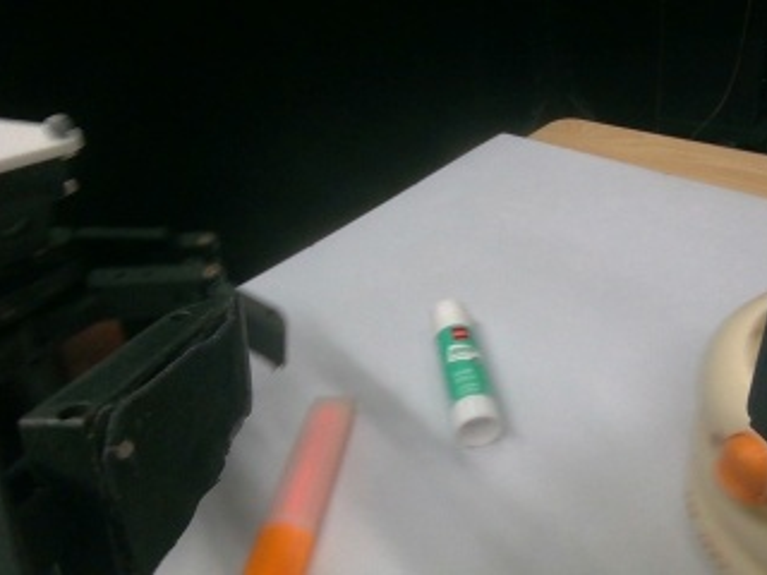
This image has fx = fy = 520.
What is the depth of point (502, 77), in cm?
131.5
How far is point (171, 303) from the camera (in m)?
0.201
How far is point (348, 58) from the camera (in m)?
0.910
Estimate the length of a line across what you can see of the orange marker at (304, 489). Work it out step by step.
Actual span ~ 2.4 cm
Edges: (284, 482), (326, 498)
Span in the image = sqrt((326 - 284)**2 + (498 - 482)**2) = 45 px
